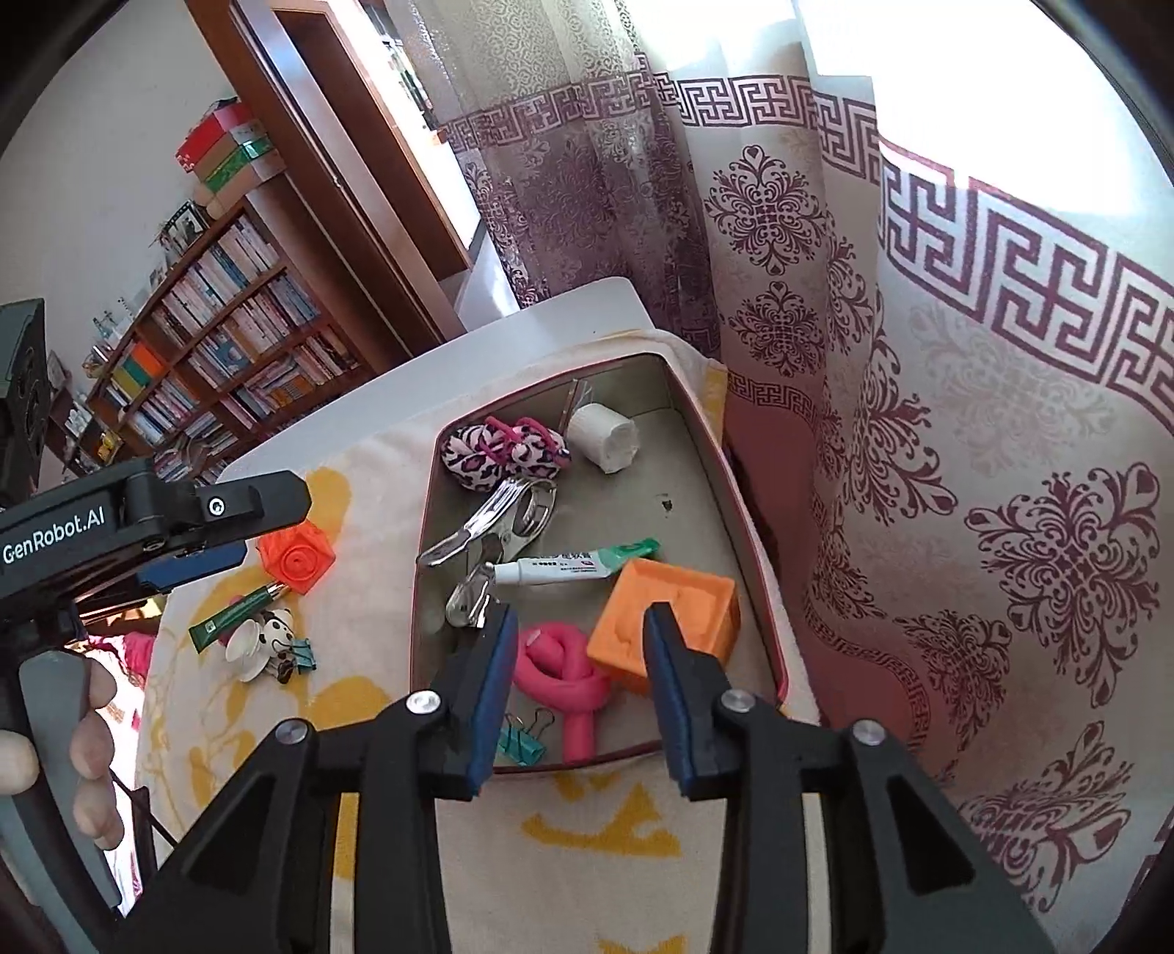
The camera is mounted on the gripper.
Question: With the spotted scrunchie as the fixed target, is the orange foam cube at (703, 601) moved down or up in the image?
1: up 2: down
Answer: 1: up

Question: If the spotted scrunchie stays put, which way does the orange foam cube at (703, 601) go to reach it, right or left?
1: right 2: left
Answer: 2: left

Question: From this view, does the white roll appear narrower than 0.069 m?
1: Yes 2: No
Answer: 1: Yes

